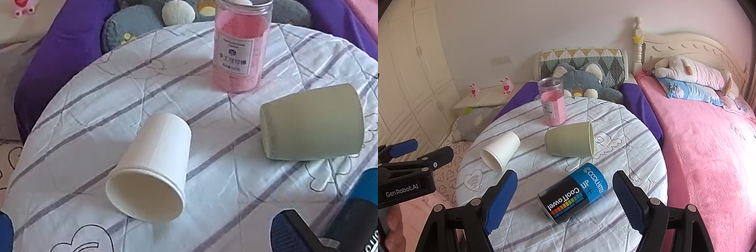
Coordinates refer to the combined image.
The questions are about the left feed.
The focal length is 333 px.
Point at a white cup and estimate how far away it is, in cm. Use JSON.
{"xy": [150, 167], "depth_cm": 27.2}
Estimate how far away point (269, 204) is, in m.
0.305
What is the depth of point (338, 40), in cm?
47.8
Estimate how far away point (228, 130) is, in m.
0.379
